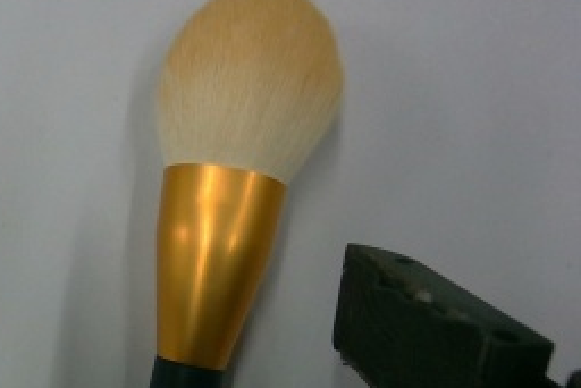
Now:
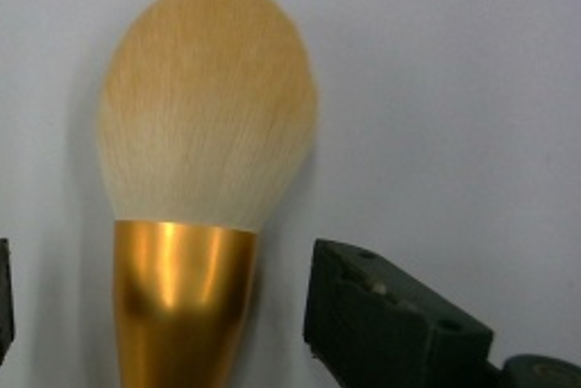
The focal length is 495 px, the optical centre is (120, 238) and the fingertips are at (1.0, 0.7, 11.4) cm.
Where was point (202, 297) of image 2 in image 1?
[234, 231]
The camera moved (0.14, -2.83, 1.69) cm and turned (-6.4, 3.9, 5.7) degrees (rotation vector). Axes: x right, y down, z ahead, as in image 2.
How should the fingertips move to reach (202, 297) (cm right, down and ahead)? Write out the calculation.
Same point in image 1: (234, 231)
Lens distortion: small
Corrected for the turn = (234, 231) rotated by (6.4, -3.9, -5.7) degrees = (196, 166)
Disparity in y = 166 - 297 = -131 px
Pixels from centre = 166 - 238 = -72 px
Depth = (focal length · move down - pixels from centre · move ahead) / disparity = (495 · (-2.83) - (-72) · 1.69) / (-131) = (-1400.85 - (-121.68)) / (-131) = -1279.17 / (-131) = 9.8 cm
Right of the camera = (x - centre x) · depth / focal length = (202 - 120) · 9.8 / 495 = 1.6 cm
Down from the camera = (y - centre y) · depth / focal length = (297 - 238) · 9.8 / 495 = 1.2 cm
From the fingertips = (right, down, depth) - fingertips = (1.6, 1.2, 9.8) - (1.0, 0.7, 11.4) = (0.6, 0.5, -1.6) cm
Would closing now pinch that exact spot? yes
